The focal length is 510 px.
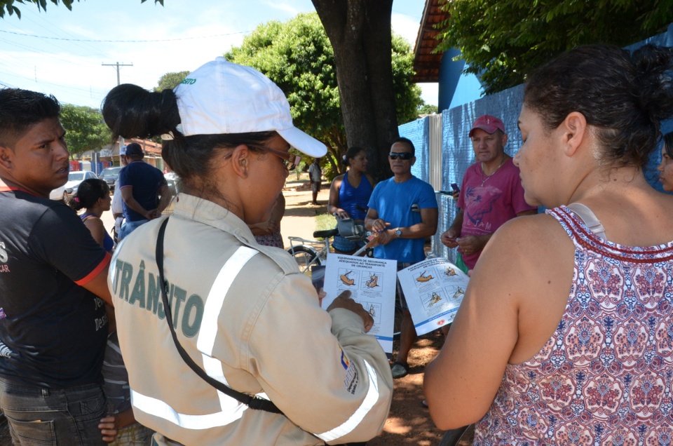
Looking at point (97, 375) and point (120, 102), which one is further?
point (97, 375)

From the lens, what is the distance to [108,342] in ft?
7.13

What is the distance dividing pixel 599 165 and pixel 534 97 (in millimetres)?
233

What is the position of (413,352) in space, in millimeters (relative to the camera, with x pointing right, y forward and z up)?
(803, 5375, -1353)

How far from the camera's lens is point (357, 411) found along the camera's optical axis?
117 centimetres

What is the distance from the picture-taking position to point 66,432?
1963 millimetres

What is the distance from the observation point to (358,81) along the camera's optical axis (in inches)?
294

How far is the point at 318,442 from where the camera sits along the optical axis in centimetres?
125

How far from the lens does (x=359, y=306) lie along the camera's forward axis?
1570 millimetres

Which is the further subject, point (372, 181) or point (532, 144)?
point (372, 181)

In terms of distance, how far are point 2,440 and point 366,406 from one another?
12.8ft

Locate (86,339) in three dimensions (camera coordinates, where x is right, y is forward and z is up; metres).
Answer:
(-0.98, 2.02, -0.46)

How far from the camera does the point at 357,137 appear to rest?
7594 mm

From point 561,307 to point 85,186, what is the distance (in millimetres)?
3886

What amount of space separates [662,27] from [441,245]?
13.6 ft

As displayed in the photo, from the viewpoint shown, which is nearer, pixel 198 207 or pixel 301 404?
pixel 301 404

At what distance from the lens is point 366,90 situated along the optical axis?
7.53 m

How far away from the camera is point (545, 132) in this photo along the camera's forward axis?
1.30 metres

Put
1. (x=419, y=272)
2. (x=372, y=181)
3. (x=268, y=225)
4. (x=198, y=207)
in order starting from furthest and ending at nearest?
(x=372, y=181) > (x=268, y=225) > (x=419, y=272) > (x=198, y=207)

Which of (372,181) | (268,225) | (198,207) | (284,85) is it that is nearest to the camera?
(198,207)

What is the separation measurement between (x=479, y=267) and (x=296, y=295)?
0.46 m

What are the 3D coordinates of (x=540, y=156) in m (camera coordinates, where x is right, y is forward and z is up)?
(0.52, 1.32, 0.17)

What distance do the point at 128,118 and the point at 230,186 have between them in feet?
1.06
